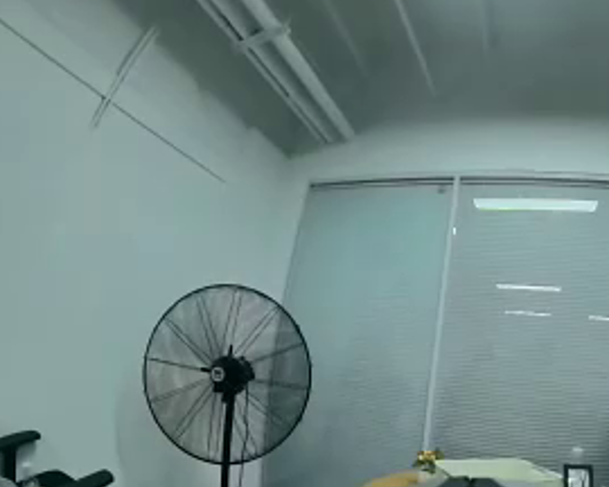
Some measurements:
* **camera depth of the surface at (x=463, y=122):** 2.01 m
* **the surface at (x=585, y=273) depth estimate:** 1.28 m
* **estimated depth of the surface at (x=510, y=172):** 1.69 m
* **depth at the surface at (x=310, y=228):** 2.38 m
